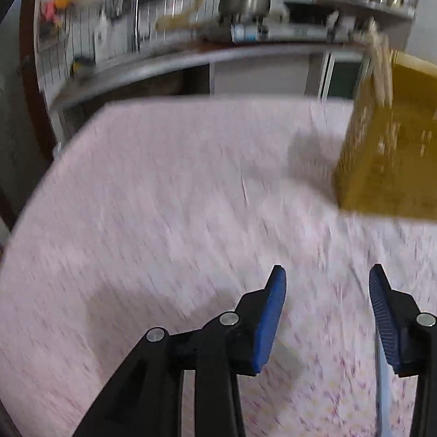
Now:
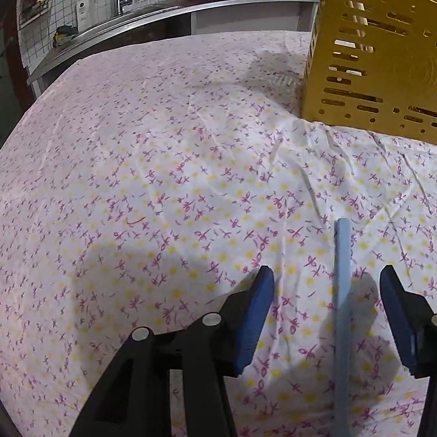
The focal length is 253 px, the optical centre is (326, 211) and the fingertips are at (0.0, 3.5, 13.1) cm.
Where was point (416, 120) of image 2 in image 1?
[429, 205]
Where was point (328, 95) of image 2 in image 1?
[363, 192]
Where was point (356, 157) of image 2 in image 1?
[384, 247]
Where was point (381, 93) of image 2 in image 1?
[403, 189]
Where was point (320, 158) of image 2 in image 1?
[359, 250]
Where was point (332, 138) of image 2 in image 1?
[366, 232]
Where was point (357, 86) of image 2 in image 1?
[386, 186]
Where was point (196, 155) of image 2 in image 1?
[266, 248]
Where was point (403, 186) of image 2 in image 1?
[419, 266]
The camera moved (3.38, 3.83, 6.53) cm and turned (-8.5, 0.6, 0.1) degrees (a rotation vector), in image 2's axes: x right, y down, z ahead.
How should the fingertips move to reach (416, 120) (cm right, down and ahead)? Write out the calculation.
Match in image 1: (429, 205)
Lens distortion: too large to triangulate
Depth ≈ 20.9 cm
Right of the camera ≈ 8.2 cm
Down from the camera ≈ -8.2 cm
Offset = (right, down, depth) − fingertips = (8.2, -8.2, 20.9) − (0.0, 3.5, 13.1) = (8.2, -11.7, 7.8) cm
Between the fingers? no
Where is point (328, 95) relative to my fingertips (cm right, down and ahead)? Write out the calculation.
Match in image 1: (363, 192)
Lens distortion: too large to triangulate
Depth ≈ 18.8 cm
Right of the camera ≈ 0.1 cm
Down from the camera ≈ -9.2 cm
Offset = (right, down, depth) − fingertips = (0.1, -9.2, 18.8) − (0.0, 3.5, 13.1) = (0.1, -12.7, 5.7) cm
Between the fingers? no
